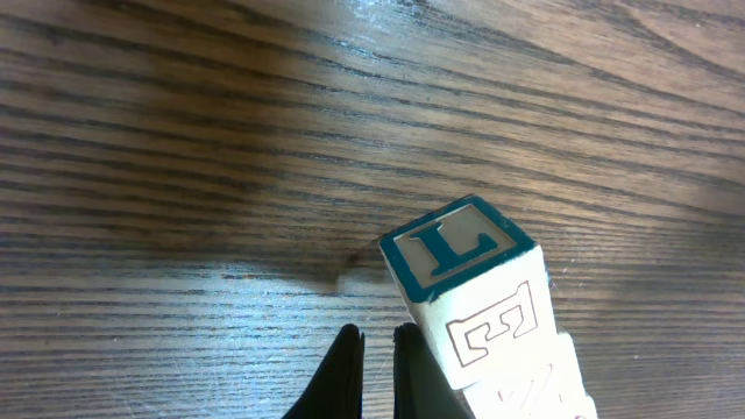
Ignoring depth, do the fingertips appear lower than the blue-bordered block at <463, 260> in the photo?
Yes.
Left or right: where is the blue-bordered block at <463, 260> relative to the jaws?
The answer is right.
